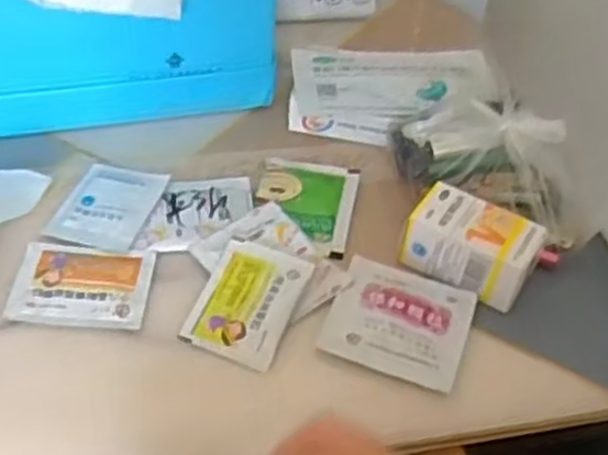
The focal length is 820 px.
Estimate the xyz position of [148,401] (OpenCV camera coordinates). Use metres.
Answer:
(-0.074, 0.083, 0.388)

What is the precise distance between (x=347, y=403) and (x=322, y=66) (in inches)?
9.71

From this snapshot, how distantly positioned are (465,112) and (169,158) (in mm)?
181

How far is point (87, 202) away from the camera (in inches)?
18.54

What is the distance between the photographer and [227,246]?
44.7 cm

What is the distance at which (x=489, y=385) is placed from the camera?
0.403 metres

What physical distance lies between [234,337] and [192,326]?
2.2 cm

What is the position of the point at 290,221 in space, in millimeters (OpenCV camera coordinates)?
(-7, -3, 462)

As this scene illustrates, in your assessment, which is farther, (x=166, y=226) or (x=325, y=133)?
(x=325, y=133)

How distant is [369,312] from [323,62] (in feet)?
0.648

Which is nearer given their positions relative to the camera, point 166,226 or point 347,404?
point 347,404

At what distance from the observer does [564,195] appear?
1.541 ft

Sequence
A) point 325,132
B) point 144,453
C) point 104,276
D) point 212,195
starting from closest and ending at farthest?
point 144,453
point 104,276
point 212,195
point 325,132

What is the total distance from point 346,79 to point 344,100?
0.017 m

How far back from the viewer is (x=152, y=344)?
407 millimetres

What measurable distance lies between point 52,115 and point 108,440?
0.225 metres

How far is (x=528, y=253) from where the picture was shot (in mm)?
428

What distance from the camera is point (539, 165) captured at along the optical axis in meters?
0.469

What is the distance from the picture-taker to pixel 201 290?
0.429 metres

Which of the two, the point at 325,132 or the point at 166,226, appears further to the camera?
the point at 325,132

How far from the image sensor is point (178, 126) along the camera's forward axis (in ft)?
1.759

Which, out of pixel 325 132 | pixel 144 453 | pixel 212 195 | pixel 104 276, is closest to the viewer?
pixel 144 453

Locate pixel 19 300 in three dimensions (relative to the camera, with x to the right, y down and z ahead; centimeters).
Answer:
(-14.5, 3.7, 41.4)
